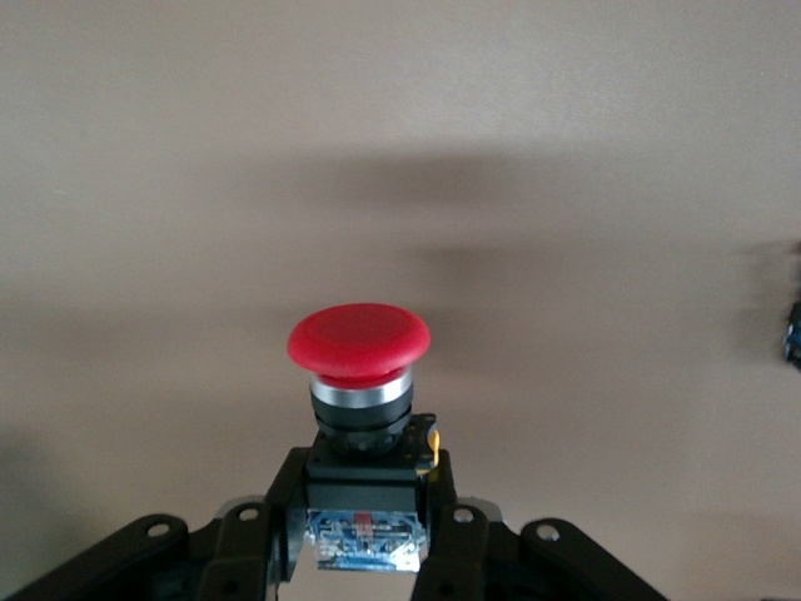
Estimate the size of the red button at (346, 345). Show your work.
True size ≈ 4.0 cm
Opposite edges: (288, 345), (428, 345)
Apparent size = 428 − 288 = 140 px
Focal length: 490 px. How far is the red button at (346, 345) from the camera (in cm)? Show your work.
Distance = focal length × true size / apparent size = 490 × 4.0 / 140 = 14.0 cm
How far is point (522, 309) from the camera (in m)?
0.314
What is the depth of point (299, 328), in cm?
14.3
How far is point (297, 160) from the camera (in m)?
0.300
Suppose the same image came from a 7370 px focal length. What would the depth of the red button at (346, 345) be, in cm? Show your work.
Distance = focal length × true size / apparent size = 7370 × 4.0 / 140 = 210.6 cm
